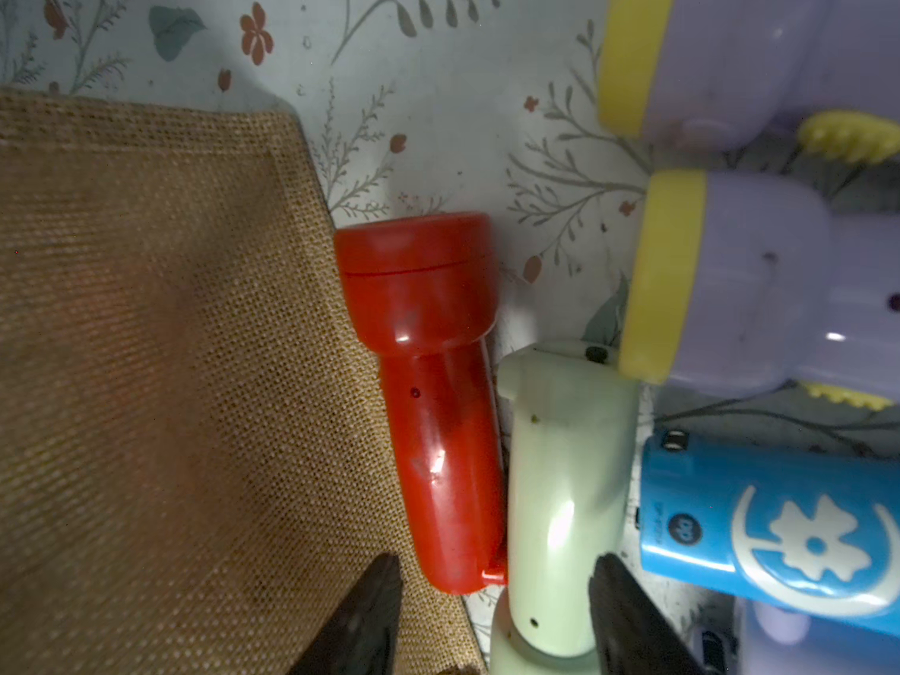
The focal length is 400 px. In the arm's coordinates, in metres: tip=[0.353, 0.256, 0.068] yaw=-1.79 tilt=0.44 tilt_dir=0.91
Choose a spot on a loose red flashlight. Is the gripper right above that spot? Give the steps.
Loose red flashlight: pixel (429, 370)
Spot straight below the gripper: (534, 515)
Gap right in the picture ≈ -0.031 m
Gap up in the picture ≈ 0.039 m
Picture right, in the arm's axes = (cos(yaw), sin(yaw)) = (cos(-1.79), sin(-1.79)) = (-0.217, -0.976)
Picture up, in the arm's axes = (-sin(yaw), cos(yaw)) = (0.976, -0.217)
Move = gap right · picture right + gap up · picture up = -0.031 · (-0.217, -0.976) + 0.039 · (0.976, -0.217) = (0.045, 0.022) m
Goal = tip + move = (0.353, 0.256) + (0.045, 0.022) = (0.398, 0.278) m
Distance to move = √(0.045² + 0.022²) = 0.050 m
Lined up (within 0.02 m)? 0.050 ≥ 0.02, so no
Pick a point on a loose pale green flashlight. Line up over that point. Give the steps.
Loose pale green flashlight: pixel (566, 468)
Spot straight below the gripper: (534, 515)
Gap right in the picture ≈ 0.009 m
Gap up in the picture ≈ 0.016 m
Picture right, in the arm's axes = (cos(yaw), sin(yaw)) = (cos(-1.79), sin(-1.79)) = (-0.217, -0.976)
Picture up, in the arm's axes = (-sin(yaw), cos(yaw)) = (0.976, -0.217)
Move = gap right · picture right + gap up · picture up = 0.009 · (-0.217, -0.976) + 0.016 · (0.976, -0.217) = (0.014, -0.012) m
Goal = tip + move = (0.353, 0.256) + (0.014, -0.012) = (0.367, 0.244) m
Distance to move = √(0.014² + (-0.012)²) = 0.018 m
Lined up before moving (within 0.02 m)? 0.018 < 0.02, so yes
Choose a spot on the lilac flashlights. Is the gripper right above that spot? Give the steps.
Lilac flashlights: pixel (872, 295)
Spot straight below the gripper: (534, 515)
Gap right in the picture ≈ 0.062 m
Gap up in the picture ≈ 0.065 m
Picture right, in the arm's axes = (cos(yaw), sin(yaw)) = (cos(-1.79), sin(-1.79)) = (-0.217, -0.976)
Picture up, in the arm's axes = (-sin(yaw), cos(yaw)) = (0.976, -0.217)
Move = gap right · picture right + gap up · picture up = 0.062 · (-0.217, -0.976) + 0.065 · (0.976, -0.217) = (0.050, -0.075) m
Goal = tip + move = (0.353, 0.256) + (0.050, -0.075) = (0.403, 0.181) m
Distance to move = √(0.050² + (-0.075)²) = 0.090 m
Lined up (within 0.02 m)? 0.090 ≥ 0.02, so no
